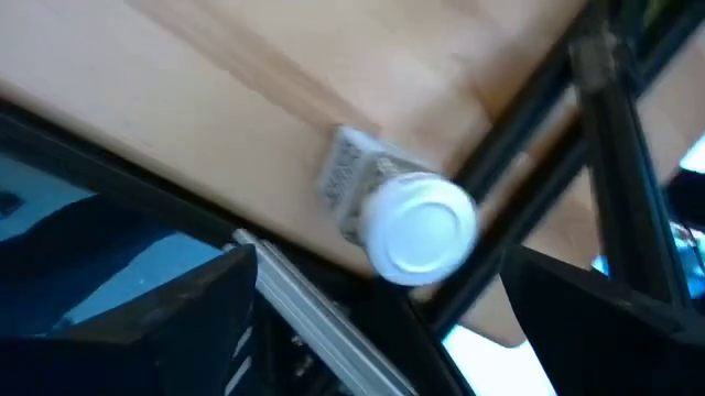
Camera distance of the spot at [610, 318], in centimetres? A rough figure will do. Reply in plain English.
The scene depth at the spot at [610, 318] is 7 centimeters.
Is the spot at [100, 138] nearer to the point the photo was taken from than the spot at [560, 336]? Reply YES or NO.
NO
Less than 10 centimeters from the camera: is that where the spot at [182, 86] is? Reply YES or NO.
NO
